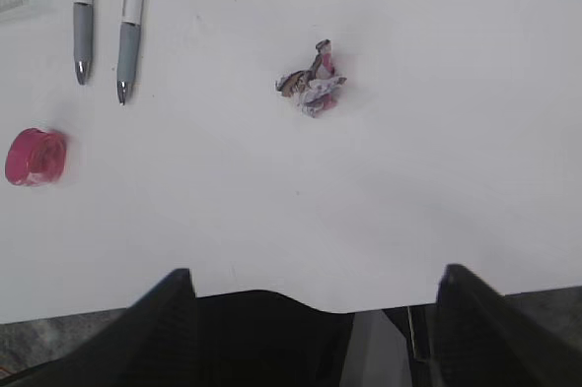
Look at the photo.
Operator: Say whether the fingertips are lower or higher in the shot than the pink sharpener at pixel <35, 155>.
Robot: The fingertips are lower in the shot.
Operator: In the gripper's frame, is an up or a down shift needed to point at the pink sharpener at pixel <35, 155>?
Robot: To aim directly at the pink sharpener at pixel <35, 155>, the end effector must shift, in its own frame, down.
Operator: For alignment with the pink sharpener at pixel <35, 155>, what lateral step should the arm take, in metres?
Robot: Just about 0.187 m to the left.
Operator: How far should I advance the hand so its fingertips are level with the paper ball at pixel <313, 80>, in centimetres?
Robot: The paper ball at pixel <313, 80> is 17.3 cm ahead.
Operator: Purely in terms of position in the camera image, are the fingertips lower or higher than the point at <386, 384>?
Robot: The fingertips are higher in the camera image.
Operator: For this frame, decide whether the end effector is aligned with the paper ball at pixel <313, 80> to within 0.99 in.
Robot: yes
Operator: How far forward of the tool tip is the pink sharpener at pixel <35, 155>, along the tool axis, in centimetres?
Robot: Roughly 21.7 cm ahead of the tips.
